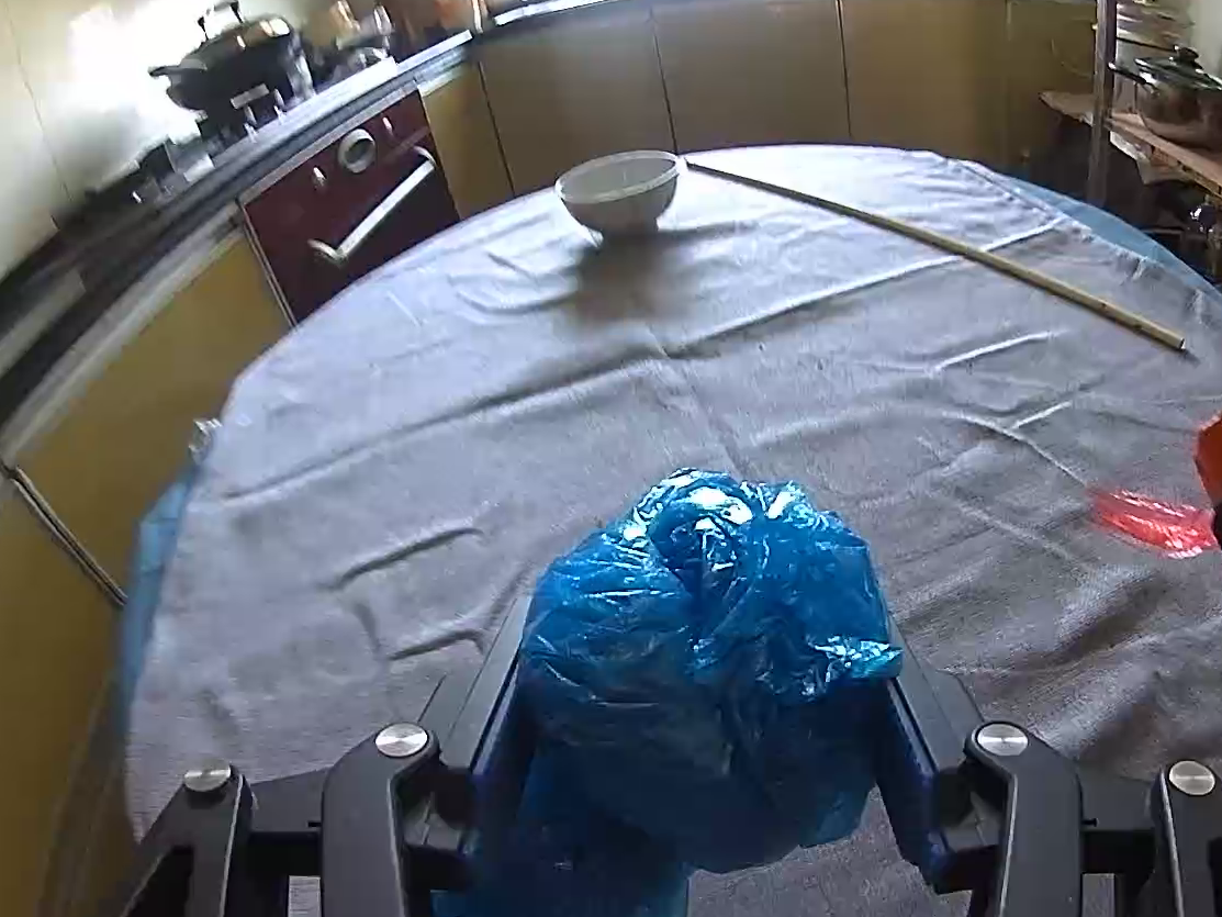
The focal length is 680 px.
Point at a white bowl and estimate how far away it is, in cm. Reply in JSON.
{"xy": [598, 192], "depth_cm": 61.7}
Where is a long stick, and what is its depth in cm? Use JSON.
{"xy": [886, 222], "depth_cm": 55.5}
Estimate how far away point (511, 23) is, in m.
1.314
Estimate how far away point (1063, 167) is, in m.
1.382
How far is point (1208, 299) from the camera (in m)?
0.378
